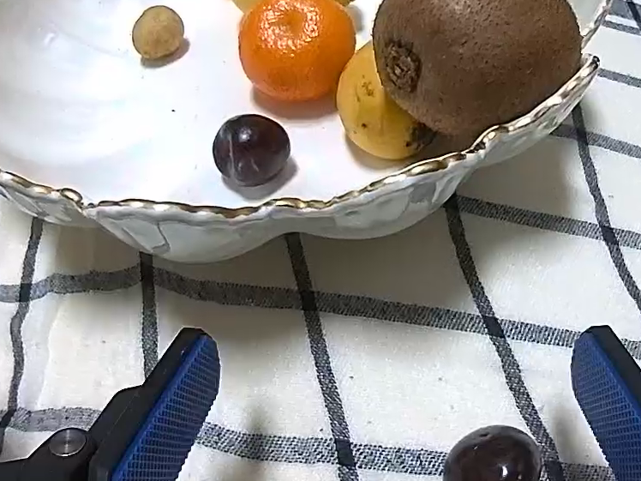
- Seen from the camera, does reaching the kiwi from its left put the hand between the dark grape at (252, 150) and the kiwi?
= yes
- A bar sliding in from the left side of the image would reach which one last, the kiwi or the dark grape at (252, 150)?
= the kiwi
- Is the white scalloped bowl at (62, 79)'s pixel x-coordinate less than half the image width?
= yes
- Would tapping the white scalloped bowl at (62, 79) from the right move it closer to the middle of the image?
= no
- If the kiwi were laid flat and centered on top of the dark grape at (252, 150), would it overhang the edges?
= yes
